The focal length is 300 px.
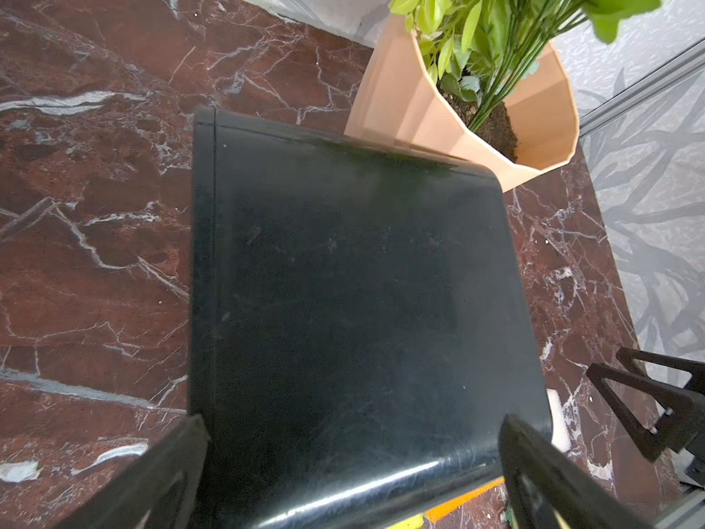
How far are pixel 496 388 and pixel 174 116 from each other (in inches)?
14.21

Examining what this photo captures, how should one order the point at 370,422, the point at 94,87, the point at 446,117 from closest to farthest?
the point at 370,422
the point at 446,117
the point at 94,87

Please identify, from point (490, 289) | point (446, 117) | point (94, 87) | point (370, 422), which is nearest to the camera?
point (370, 422)

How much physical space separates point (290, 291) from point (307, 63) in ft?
1.239

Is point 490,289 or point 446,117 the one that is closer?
point 490,289

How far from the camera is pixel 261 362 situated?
0.111 meters

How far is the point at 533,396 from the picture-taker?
0.561ft

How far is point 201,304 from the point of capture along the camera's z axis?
10.8cm

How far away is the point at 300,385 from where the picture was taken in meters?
0.116

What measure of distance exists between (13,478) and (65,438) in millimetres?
31

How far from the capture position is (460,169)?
0.629 feet

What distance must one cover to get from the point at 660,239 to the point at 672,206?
64 mm

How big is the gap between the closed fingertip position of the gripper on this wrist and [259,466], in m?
0.036

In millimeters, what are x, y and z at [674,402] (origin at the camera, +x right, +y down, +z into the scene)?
(266, 107, 248)

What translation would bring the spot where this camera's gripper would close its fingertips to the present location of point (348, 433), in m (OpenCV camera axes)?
(-0.001, 0.014, 0.025)

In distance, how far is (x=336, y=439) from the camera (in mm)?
117

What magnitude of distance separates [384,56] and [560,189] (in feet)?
1.729

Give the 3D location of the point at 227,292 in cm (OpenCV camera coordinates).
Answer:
(-4.7, 1.0, 11.2)

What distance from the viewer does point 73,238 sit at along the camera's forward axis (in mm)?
244

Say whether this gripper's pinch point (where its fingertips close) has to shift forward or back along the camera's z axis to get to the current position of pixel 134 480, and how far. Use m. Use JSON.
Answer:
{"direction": "back", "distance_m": 0.027}

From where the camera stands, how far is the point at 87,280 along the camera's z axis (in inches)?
9.53

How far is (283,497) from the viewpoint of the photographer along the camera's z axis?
10.5 centimetres

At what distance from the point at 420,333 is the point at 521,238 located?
0.444 m

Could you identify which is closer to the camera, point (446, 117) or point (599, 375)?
point (446, 117)

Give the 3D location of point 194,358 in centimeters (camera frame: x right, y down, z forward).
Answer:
(-5.5, 3.1, 10.3)

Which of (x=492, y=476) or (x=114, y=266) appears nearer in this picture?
(x=492, y=476)

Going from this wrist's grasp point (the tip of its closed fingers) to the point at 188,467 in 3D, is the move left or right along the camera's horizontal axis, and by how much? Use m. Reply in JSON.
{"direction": "left", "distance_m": 0.047}
